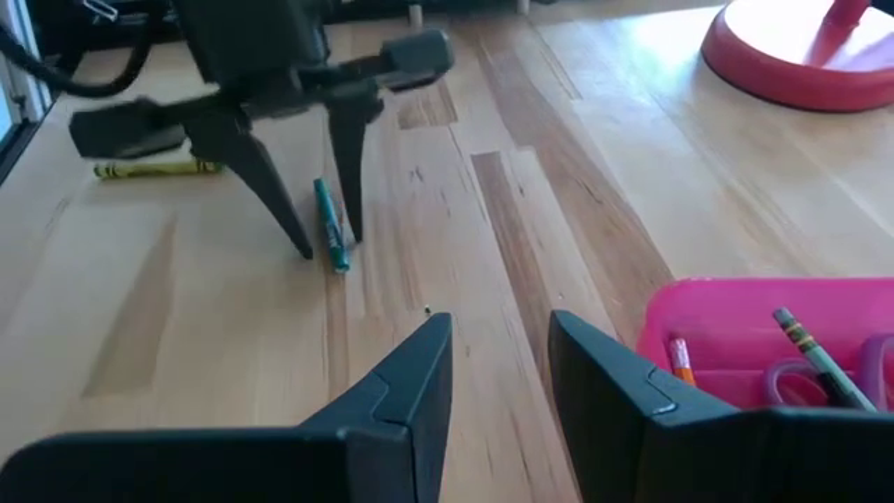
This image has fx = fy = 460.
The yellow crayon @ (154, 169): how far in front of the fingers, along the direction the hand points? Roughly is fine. Around 21 centimeters forward.
